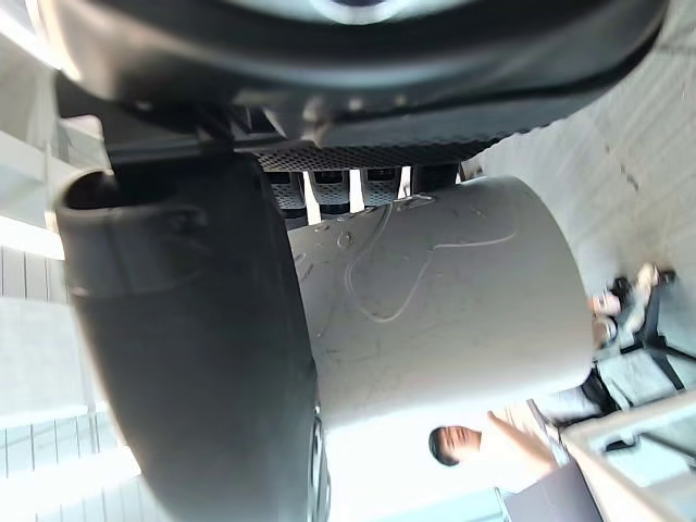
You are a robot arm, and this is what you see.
Q: is the spot at (x=389, y=323) further away than 40 millimetres from cam
A: yes
Q: Please determine how far apart the spot at (x=389, y=323) and the spot at (x=418, y=135) are. [mm] Roughly is fine.
A: 44 millimetres
Q: How far from the spot at (x=244, y=207) is the spot at (x=353, y=411)? [mm] Roughly is fine.
A: 54 millimetres
Q: the spot at (x=353, y=411) further from lens than the spot at (x=270, y=349)
A: yes
